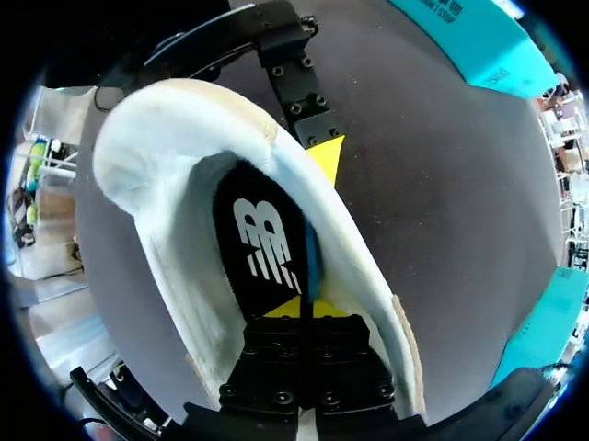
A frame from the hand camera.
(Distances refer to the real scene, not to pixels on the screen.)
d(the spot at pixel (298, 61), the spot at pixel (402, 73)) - 15cm
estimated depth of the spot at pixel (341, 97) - 14cm
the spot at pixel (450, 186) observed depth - 14cm
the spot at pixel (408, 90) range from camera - 14cm
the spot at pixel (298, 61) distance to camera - 6cm
